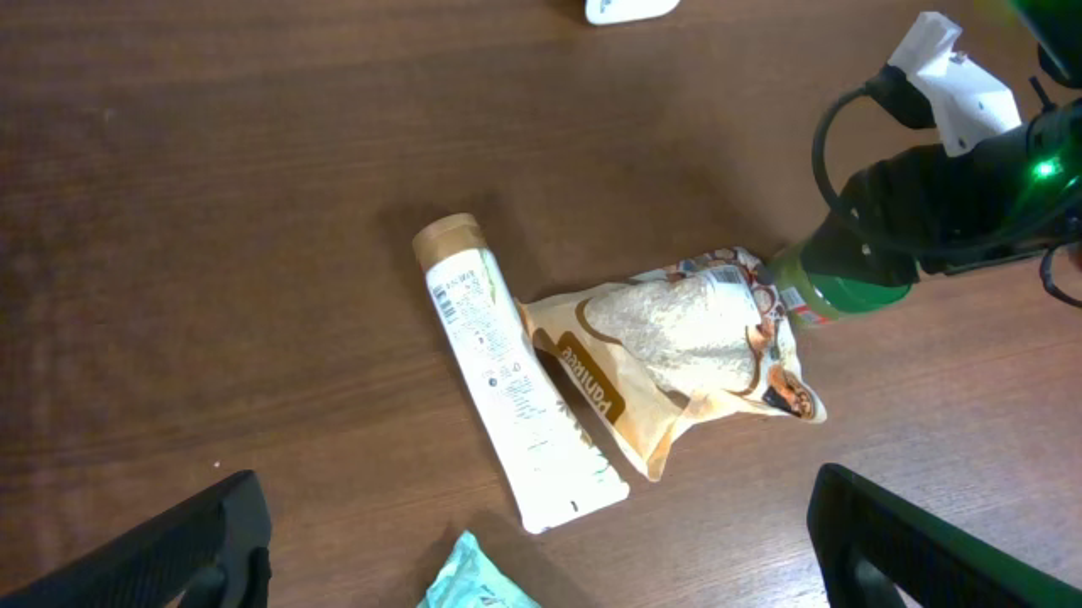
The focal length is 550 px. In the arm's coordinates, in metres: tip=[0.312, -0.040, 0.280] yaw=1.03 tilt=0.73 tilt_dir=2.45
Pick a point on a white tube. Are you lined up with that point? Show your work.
White tube: at (565, 480)
Where the gripper would land, going straight down: (484, 462)
Error right in the picture ~ 0.049 m
Error up in the picture ~ -0.009 m
Picture right, in the arm's axes = (cos(yaw), sin(yaw)) = (cos(1.03), sin(1.03)) = (0.515, 0.857)
Picture up, in the arm's axes = (-sin(yaw), cos(yaw)) = (-0.857, 0.515)
Move = error right * picture right + error up * picture up = 0.049 * (0.515, 0.857) + (-0.009) * (-0.857, 0.515) = (0.033, 0.037) m
Goal = tip + move = (0.312, -0.040) + (0.033, 0.037) = (0.345, -0.003) m
Length of the move = sqrt(0.033**2 + 0.037**2) = 0.050 m
Lined up (within 0.02 m)? 0.050 >= 0.02, so no
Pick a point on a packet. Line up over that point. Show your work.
Packet: at (670, 343)
Where the gripper would land, going straight down: (484, 462)
Error right in the picture ~ 0.127 m
Error up in the picture ~ 0.081 m
Picture right, in the arm's axes = (cos(yaw), sin(yaw)) = (cos(1.03), sin(1.03)) = (0.515, 0.857)
Picture up, in the arm's axes = (-sin(yaw), cos(yaw)) = (-0.857, 0.515)
Move = error right * picture right + error up * picture up = 0.127 * (0.515, 0.857) + 0.081 * (-0.857, 0.515) = (-0.004, 0.151) m
Goal = tip + move = (0.312, -0.040) + (-0.004, 0.151) = (0.308, 0.111) m
Length of the move = sqrt((-0.004)**2 + 0.151**2) = 0.151 m
Lined up already (within 0.02 m)? 0.151 >= 0.02, so no
